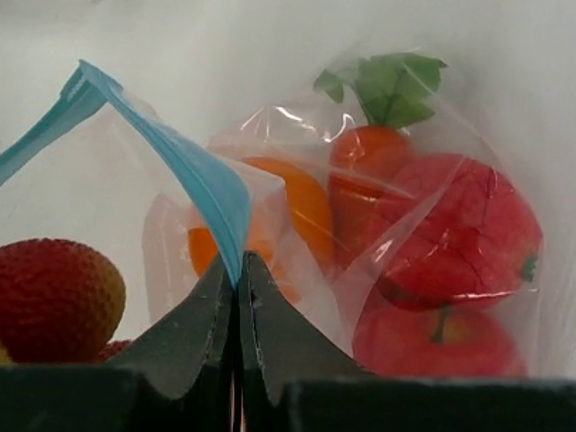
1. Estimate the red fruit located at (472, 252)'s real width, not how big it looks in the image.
80 mm.
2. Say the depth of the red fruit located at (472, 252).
264 mm.
